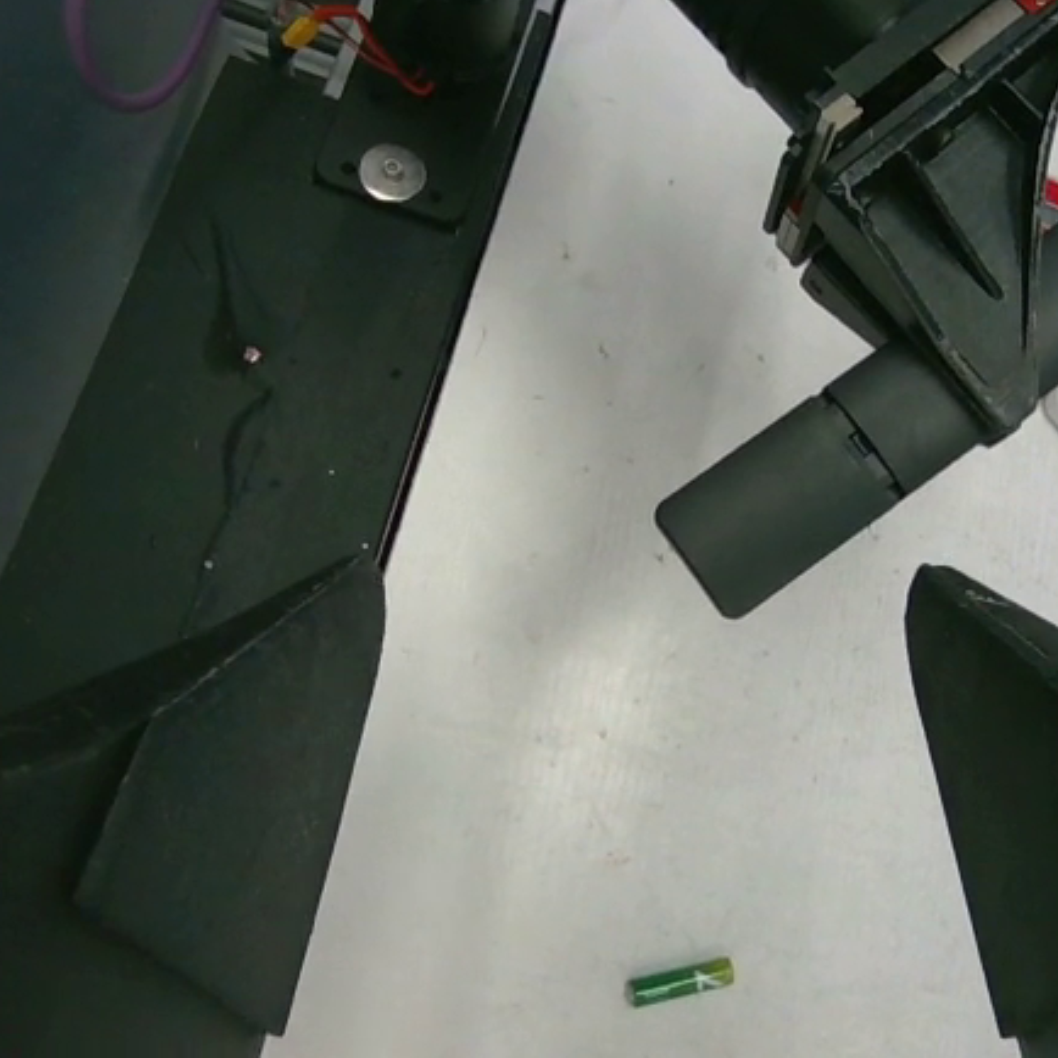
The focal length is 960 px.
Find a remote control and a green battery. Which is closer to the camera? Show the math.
Remote control: at (910, 437), depth ≈ 26.2 cm
Green battery: at (683, 988), depth ≈ 38.6 cm
Compare the depths: 26.2 < 38.6
Answer: remote control
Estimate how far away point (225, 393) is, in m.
0.404
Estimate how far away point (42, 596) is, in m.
0.366
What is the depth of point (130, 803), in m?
0.079
